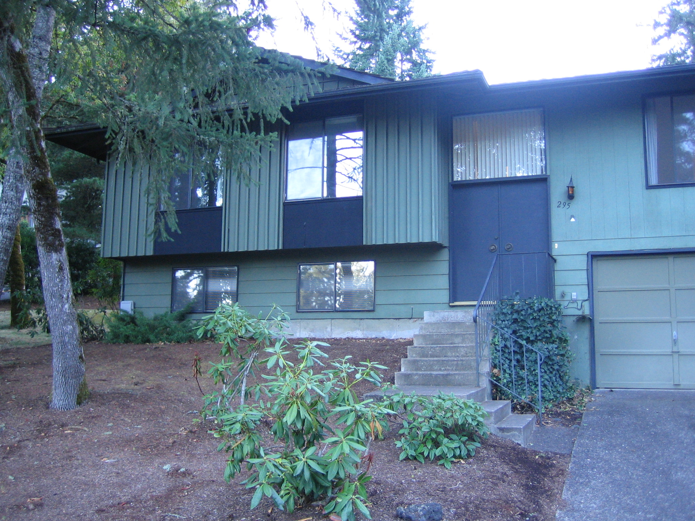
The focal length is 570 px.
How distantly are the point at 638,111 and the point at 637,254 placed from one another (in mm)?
2316

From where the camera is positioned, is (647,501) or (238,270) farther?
(238,270)

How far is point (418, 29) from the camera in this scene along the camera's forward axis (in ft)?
85.9

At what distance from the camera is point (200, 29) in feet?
18.8

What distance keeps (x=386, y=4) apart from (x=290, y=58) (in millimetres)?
2662

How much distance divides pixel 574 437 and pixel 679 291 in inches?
152

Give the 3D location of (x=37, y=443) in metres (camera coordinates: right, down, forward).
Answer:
(-2.80, 1.65, 5.18)

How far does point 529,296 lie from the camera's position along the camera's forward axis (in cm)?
891

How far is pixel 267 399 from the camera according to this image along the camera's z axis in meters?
6.49

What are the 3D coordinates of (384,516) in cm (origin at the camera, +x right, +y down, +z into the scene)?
(26, 179, 401)

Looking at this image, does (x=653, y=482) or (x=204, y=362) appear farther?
(x=204, y=362)

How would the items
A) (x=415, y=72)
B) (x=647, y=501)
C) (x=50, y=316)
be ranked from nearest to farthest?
(x=647, y=501) → (x=50, y=316) → (x=415, y=72)

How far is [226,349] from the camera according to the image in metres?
4.37

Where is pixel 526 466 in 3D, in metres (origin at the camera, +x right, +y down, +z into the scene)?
(1.65, 1.90, 5.28)

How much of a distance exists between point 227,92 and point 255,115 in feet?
14.0

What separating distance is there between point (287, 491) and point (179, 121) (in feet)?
16.4

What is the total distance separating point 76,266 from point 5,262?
15.3m

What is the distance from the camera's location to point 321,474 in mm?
3639

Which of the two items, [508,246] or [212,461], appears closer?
[212,461]

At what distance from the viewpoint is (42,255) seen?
6.02m

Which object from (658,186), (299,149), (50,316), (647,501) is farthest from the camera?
(299,149)

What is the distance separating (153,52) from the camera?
6051 mm

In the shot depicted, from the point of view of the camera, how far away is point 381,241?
9.77 m
